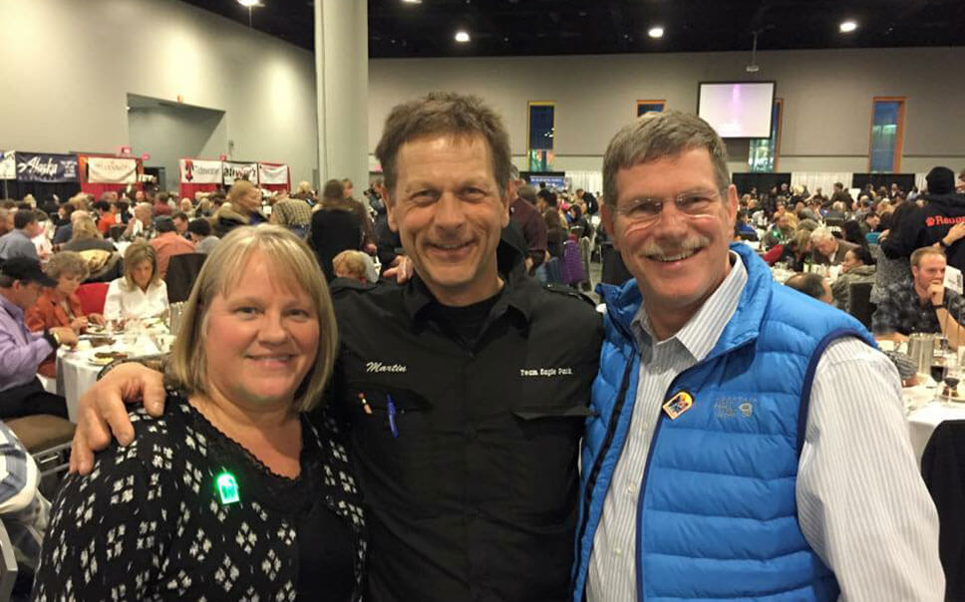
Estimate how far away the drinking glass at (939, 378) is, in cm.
361.9
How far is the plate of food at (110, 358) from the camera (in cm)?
426.2
